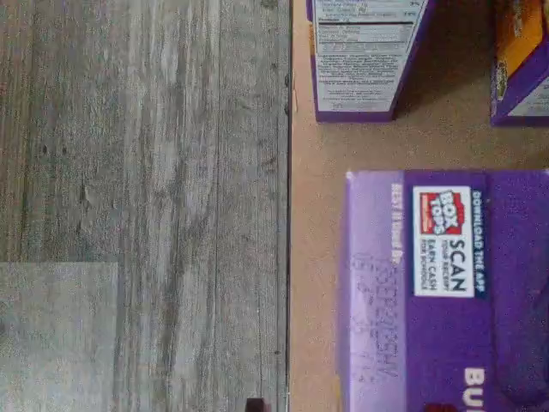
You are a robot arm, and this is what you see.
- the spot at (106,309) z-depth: 15.6 inches.
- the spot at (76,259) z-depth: 15.9 inches.
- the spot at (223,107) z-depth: 16.2 inches.
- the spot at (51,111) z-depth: 16.6 inches.
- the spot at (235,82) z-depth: 16.3 inches.
